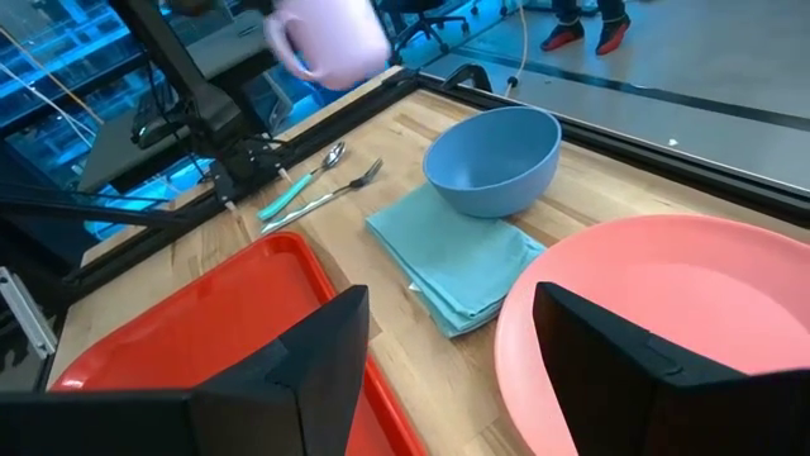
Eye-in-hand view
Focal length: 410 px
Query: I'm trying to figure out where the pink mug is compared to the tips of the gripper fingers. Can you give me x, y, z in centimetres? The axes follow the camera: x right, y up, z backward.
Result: [-7.1, 18.1, -28.4]
